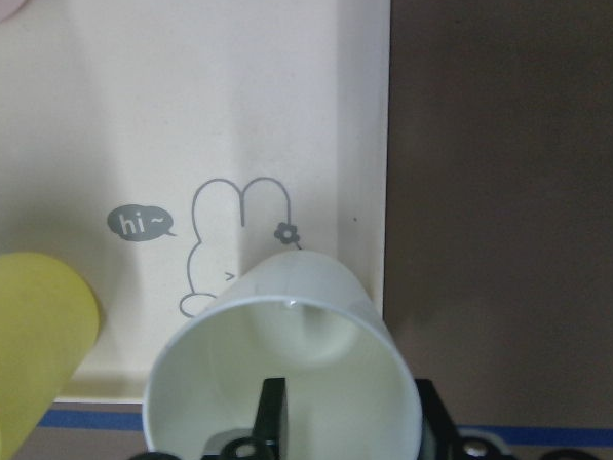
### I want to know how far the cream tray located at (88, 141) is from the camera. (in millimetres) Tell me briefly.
Around 200 mm.

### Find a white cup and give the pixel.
(294, 327)

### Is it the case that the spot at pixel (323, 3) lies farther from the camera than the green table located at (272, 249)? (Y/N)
I can't find the green table in this picture.

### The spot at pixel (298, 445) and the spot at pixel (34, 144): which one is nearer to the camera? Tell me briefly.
Looks like the spot at pixel (298, 445).

